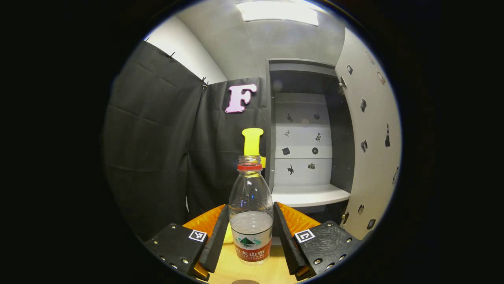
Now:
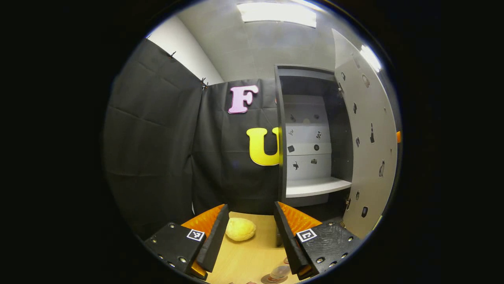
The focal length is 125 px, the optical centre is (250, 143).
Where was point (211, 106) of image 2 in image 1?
[209, 105]
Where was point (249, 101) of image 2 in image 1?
[246, 101]
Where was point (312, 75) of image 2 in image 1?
[307, 69]
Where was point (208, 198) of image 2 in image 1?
[202, 197]
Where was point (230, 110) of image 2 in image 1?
[227, 109]
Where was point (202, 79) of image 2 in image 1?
[203, 79]
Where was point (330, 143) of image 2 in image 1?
[331, 147]
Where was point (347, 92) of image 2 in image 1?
[352, 88]
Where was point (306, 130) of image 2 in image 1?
[304, 131]
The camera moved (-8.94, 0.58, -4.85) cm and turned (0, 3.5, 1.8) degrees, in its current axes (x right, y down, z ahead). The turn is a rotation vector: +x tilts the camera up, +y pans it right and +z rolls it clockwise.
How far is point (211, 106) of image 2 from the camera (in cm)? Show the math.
Same point in image 1: (209, 105)
Lens distortion: too large to triangulate
Depth by eye ~ 116.2 cm
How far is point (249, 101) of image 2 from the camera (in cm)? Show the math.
Same point in image 1: (246, 101)
Lens distortion: too large to triangulate
Depth by eye ~ 108.8 cm
